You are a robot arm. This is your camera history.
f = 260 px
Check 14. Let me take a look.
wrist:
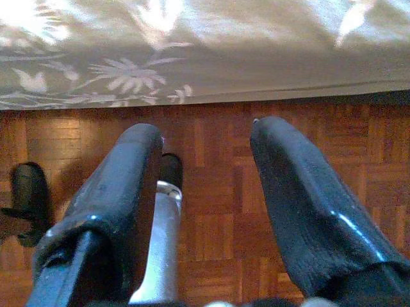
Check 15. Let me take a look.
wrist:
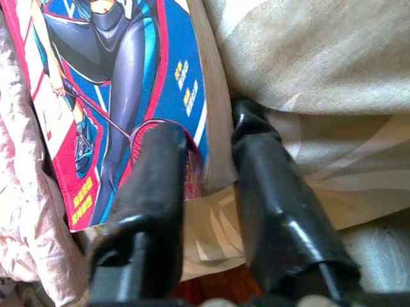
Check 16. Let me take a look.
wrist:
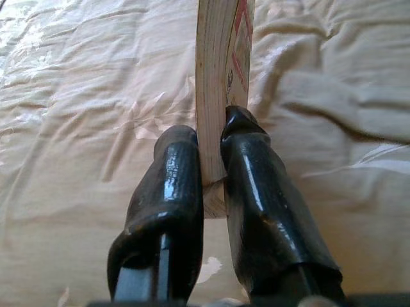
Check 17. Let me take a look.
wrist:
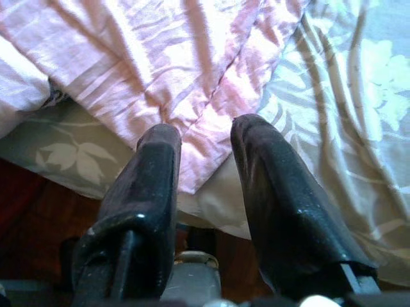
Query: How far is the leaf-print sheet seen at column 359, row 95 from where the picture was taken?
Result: approx. 26.5 cm
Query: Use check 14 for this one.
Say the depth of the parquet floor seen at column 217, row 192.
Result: approx. 69.3 cm
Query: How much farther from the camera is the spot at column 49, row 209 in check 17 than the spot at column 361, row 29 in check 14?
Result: 57.1 cm
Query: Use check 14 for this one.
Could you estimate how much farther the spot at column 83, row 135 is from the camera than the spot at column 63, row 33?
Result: approx. 39.9 cm
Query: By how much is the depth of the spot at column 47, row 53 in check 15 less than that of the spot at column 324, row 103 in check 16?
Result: 11.2 cm
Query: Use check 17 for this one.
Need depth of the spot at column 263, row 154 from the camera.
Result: approx. 6.9 cm
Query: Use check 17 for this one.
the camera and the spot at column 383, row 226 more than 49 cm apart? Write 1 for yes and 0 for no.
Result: 0
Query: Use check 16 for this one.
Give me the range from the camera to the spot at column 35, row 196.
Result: approx. 33.1 cm
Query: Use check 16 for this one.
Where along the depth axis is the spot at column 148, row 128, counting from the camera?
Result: approx. 33.6 cm
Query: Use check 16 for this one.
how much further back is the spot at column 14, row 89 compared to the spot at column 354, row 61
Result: approx. 15.3 cm
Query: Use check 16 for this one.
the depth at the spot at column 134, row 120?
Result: approx. 34.9 cm
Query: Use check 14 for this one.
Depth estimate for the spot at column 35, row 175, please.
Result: approx. 64.2 cm
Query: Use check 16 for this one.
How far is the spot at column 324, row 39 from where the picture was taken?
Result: approx. 33.8 cm
